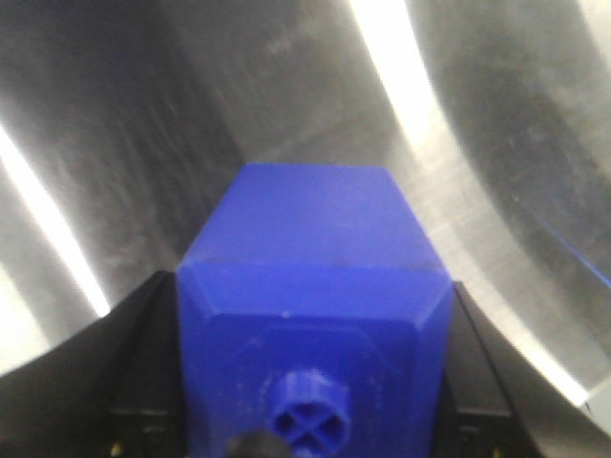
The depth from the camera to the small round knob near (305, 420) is 3.0 inches.
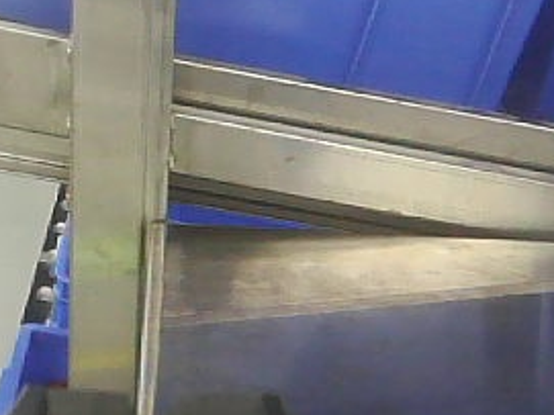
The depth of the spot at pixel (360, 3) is 29.1 inches.
